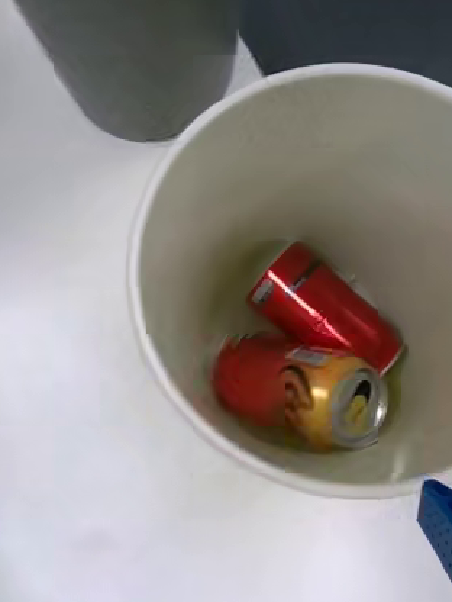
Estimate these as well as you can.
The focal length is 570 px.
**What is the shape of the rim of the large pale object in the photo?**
Round

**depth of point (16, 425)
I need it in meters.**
about 0.476 meters

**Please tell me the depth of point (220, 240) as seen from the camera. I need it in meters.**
about 0.398 meters

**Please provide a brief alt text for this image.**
Two drink cans inside a pale bin

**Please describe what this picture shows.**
Two drink cans, one red and one red and gold, lie at the bottom of a round, pale container standing on a white surface.

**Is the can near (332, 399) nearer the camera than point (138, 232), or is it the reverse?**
point (138, 232)

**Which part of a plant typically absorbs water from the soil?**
The roots

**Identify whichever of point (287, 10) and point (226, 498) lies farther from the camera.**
point (287, 10)

